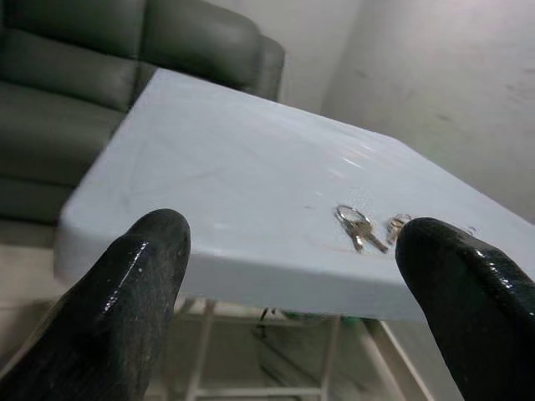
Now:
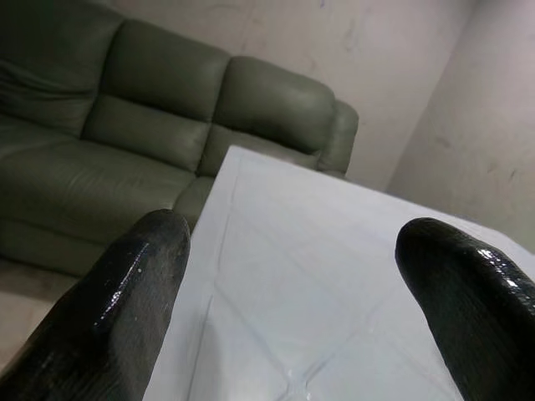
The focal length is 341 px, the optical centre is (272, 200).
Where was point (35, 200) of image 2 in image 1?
out of view
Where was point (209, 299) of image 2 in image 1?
[160, 148]
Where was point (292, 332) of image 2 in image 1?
[222, 166]
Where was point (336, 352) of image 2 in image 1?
[254, 177]
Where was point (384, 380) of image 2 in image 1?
[286, 189]
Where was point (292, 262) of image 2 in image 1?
[222, 138]
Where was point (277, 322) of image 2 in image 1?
[211, 161]
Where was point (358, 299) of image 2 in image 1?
[272, 158]
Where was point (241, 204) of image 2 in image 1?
[177, 106]
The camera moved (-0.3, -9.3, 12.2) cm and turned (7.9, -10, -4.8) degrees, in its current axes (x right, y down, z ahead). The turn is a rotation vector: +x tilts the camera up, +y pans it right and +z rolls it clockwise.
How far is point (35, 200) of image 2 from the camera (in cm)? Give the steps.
In image 1: out of view, so can't triangulate
Estimated depth ≈ 97.5 cm
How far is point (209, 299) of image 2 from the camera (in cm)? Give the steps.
In image 1: (160, 148)
Lens distortion: small
With the camera's turn undone = (160, 148) rotated by (-7.9, 10, 4.8) degrees = (226, 190)
Parallax in y = 190 - 299 = -109 px
Pixels from centre = 190 - 200 = -10 px
Depth = (focal length × move down - pixels from centre × move ahead) / parallax = (341 × (-9.3) - (-10) × 12.2) / (-109) = (-3171.3 - (-122)) / (-109) = -3049.3 / (-109) = 28.0 cm
